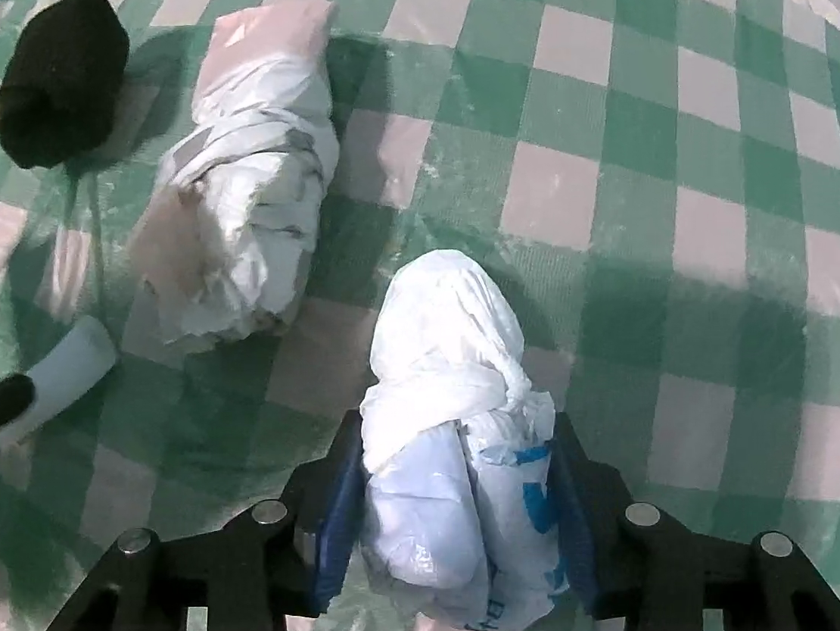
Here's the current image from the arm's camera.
[request] Based on the image, is the knotted white bag at (452, 425) less than 3 centimetres across? (Y/N)
[reply] N
[request] If the robot picked up the checked worktop at (702, 198) and set it down at the knotted white bag at (452, 425), would the object move farther from the camera or closer to the camera?
[reply] closer
[request] Consider the knotted white bag at (452, 425). Is the checked worktop at (702, 198) to its right or its left in the image?
[reply] right
[request] With respect to the picture, does the checked worktop at (702, 198) head down or up to reach the knotted white bag at (452, 425)?
[reply] down
